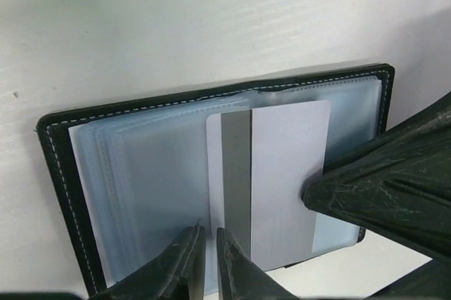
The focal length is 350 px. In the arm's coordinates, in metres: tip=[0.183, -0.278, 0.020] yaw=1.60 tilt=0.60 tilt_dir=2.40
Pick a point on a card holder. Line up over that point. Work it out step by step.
Card holder: pixel (293, 89)
Spot straight below the gripper: (197, 218)
Error right in the image ≈ 0.044 m
Error up in the image ≈ 0.056 m
Image right, in the arm's axes = (cos(yaw), sin(yaw)) = (cos(1.60), sin(1.60)) = (-0.029, 1.000)
Image up, in the arm's axes = (-sin(yaw), cos(yaw)) = (-1.000, -0.029)
Move = error right × image right + error up × image up = 0.044 × (-0.029, 1.000) + 0.056 × (-1.000, -0.029) = (-0.057, 0.042) m
New position = tip + move = (0.183, -0.278) + (-0.057, 0.042) = (0.126, -0.236) m
Distance to move = √((-0.057)² + 0.042²) = 0.071 m
Lined up before the move (within 0.02 m)? 0.071 ≥ 0.02, so no
